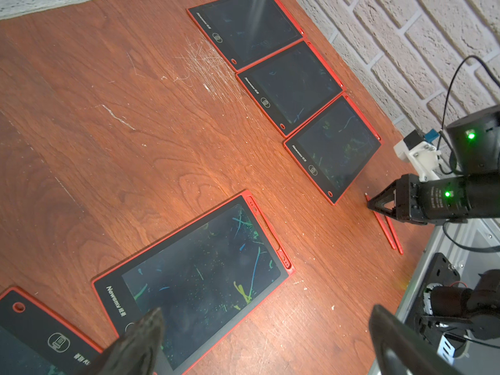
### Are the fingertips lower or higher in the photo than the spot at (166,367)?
Higher.

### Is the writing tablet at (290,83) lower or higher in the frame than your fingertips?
Higher.

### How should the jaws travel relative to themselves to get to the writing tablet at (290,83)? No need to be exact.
Right 44 millimeters / up 80 millimeters / forward 409 millimeters.

